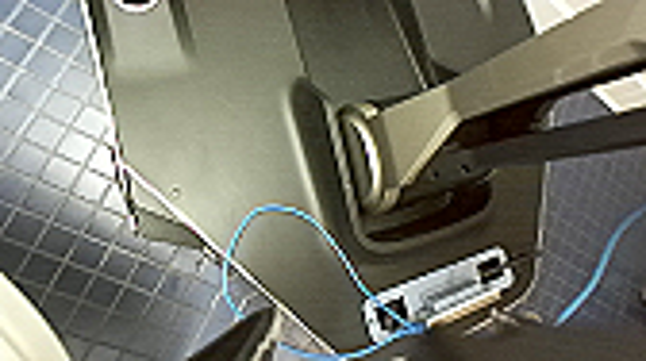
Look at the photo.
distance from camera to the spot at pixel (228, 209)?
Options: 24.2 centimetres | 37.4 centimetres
37.4 centimetres

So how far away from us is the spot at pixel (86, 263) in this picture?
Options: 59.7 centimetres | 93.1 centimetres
59.7 centimetres

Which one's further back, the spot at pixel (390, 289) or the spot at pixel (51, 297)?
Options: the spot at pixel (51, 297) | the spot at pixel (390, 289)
the spot at pixel (51, 297)

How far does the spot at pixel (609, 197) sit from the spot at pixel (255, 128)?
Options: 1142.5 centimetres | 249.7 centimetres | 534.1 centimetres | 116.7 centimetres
116.7 centimetres

